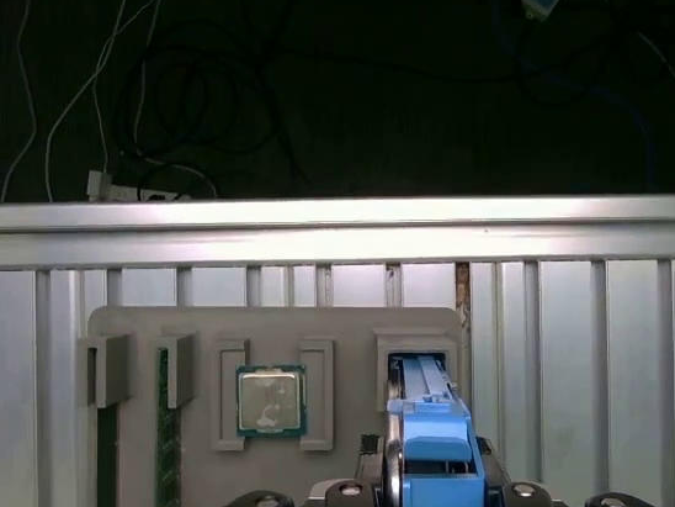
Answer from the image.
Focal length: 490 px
[request] How wide is the processor chip where the fingers would close on it?
[reply] 3.6 cm.
[request] Find the depth of the grey fixture.
[reply] 26.5 cm.
[request] quick check: the green memory stick or the disk closer to cam?
[reply] The disk.
